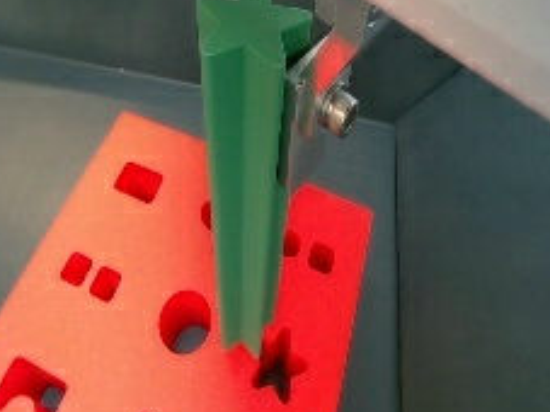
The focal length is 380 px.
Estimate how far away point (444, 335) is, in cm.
27.5
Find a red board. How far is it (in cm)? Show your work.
Location: (81, 401)
Opposite edges: (6, 304), (342, 366)
Span in pixels = √((342 - 6)² + (366 - 304)²) = 342 px
Physical span ≈ 23.2 cm
Distance from the camera = focal length · physical span / span in pixels = 380 · 23.2 / 342 = 25.8 cm
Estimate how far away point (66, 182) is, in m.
0.368
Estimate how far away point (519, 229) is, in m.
0.263
